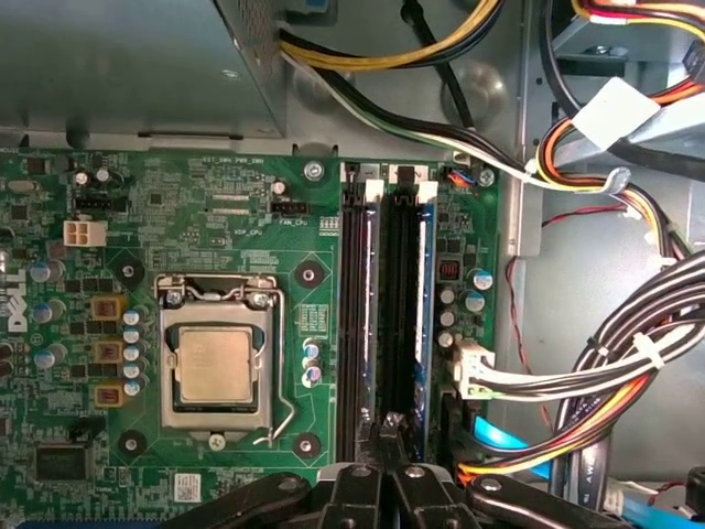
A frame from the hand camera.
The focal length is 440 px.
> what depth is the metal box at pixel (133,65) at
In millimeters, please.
about 109 millimeters
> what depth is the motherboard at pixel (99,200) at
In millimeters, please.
about 179 millimeters
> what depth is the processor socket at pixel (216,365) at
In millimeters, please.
about 181 millimeters
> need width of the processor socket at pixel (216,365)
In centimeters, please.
about 3.0 centimeters
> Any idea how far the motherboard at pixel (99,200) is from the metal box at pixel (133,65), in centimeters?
about 8.8 centimeters
